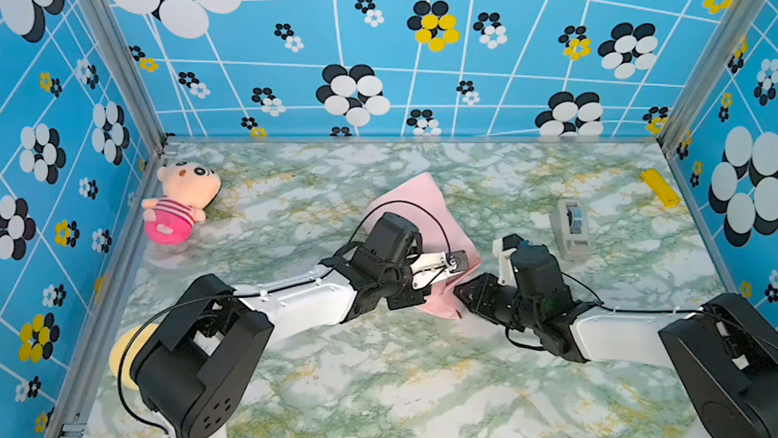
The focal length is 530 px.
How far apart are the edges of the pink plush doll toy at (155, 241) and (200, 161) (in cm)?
17.6
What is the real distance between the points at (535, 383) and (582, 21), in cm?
68.3
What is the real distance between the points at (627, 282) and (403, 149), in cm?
53.1
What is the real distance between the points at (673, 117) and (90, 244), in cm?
125.5
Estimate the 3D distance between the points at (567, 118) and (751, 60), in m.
0.358
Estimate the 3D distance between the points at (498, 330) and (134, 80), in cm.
88.5
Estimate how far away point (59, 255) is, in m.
0.905
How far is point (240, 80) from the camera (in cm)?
115.3
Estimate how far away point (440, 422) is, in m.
0.844
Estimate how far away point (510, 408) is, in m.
0.856
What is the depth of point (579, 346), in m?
0.684
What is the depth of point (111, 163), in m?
1.092
